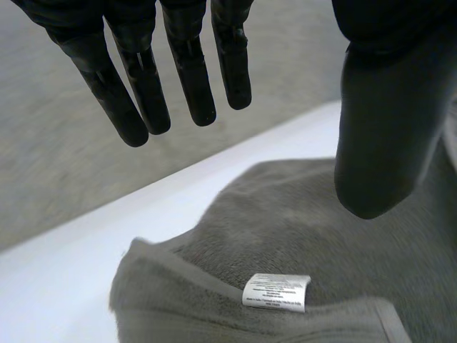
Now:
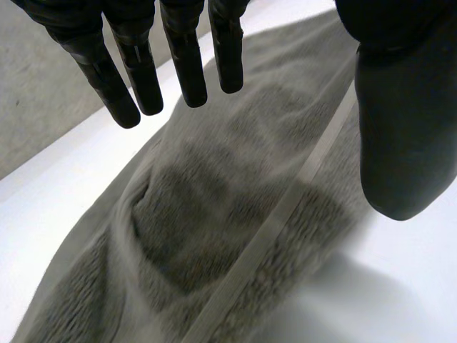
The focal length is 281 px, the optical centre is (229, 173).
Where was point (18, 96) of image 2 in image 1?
[66, 172]
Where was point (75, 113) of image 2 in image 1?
[109, 192]
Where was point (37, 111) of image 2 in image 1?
[77, 186]
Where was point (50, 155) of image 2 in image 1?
[72, 230]
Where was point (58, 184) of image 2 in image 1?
[62, 270]
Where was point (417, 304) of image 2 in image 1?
out of view
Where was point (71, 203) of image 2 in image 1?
[60, 299]
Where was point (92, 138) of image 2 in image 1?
[111, 225]
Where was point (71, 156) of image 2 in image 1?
[87, 239]
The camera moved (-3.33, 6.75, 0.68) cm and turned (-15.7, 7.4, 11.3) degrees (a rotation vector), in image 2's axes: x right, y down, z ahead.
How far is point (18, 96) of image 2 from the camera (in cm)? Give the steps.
Same point in image 1: (66, 172)
Lens distortion: small
With the camera's turn undone = (66, 172) rotated by (15.7, -7.4, -11.3) degrees = (4, 130)
Disparity in y = 130 − 96 = 34 px
Pixels from centre = 130 − 173 = -43 px
Depth = (focal length × move down − pixels from centre × move ahead) / disparity = (281 × 6.75 − (-43) × 0.68) / 34 = (1896.75 − (-29.24)) / 34 = 1925.99 / 34 = 56.6 cm
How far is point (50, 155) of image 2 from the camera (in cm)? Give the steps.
Same point in image 1: (72, 230)
Lens distortion: small
With the camera's turn undone = (72, 230) rotated by (15.7, -7.4, -11.3) degrees = (35, 189)
Disparity in y = 189 − 155 = 34 px
Pixels from centre = 189 − 173 = 16 px
Depth = (focal length × move down − pixels from centre × move ahead) / disparity = (281 × 6.75 − 16 × 0.68) / 34 = (1896.75 − 10.88) / 34 = 1885.87 / 34 = 55.5 cm
